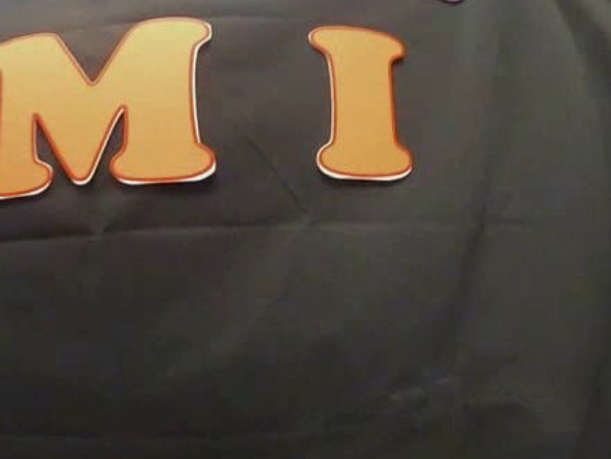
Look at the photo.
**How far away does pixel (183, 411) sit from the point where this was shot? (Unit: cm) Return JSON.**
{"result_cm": 69.1}

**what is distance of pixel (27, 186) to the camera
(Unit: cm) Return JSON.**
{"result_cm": 64.6}

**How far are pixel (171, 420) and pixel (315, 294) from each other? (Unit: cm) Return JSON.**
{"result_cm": 35.4}

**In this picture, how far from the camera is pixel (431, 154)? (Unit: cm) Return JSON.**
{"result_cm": 78.6}

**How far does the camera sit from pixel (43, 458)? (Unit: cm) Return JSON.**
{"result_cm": 63.7}

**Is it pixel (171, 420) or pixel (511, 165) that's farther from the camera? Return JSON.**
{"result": "pixel (511, 165)"}

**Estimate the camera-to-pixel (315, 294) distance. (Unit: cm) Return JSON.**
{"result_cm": 74.1}

